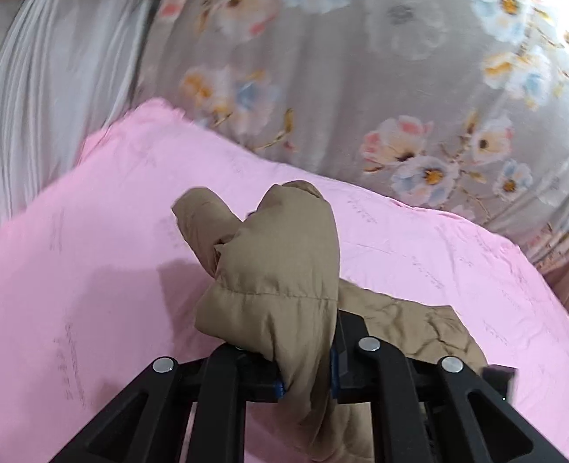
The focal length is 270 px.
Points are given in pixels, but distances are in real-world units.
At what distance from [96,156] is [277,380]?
0.592 meters

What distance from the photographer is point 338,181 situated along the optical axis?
0.779m

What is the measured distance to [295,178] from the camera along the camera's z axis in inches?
28.67

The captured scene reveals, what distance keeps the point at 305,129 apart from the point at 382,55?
0.961ft

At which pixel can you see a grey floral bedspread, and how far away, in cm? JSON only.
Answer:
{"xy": [396, 45], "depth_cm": 50.4}

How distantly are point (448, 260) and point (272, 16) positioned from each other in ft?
2.577

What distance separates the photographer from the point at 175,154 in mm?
559

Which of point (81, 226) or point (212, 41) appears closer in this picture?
point (81, 226)

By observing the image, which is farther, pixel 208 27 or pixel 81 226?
pixel 208 27

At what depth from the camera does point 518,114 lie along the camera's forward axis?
1.726ft

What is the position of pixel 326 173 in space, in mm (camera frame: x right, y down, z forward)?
(123, -172, 787)

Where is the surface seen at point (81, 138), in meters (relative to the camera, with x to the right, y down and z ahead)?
(-0.463, -0.199, 0.457)

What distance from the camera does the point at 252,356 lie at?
8.0 cm

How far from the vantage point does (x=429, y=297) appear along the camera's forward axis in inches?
19.68

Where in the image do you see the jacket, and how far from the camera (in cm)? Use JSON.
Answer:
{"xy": [273, 269], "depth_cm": 8.6}

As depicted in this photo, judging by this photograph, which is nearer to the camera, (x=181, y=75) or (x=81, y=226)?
(x=81, y=226)

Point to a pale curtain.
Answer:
(44,80)

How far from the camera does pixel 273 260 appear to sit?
88 mm

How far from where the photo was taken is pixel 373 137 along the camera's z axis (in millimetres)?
688

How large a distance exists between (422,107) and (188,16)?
2.224 ft

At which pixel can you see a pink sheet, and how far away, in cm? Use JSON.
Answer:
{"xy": [88, 287], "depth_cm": 29.3}
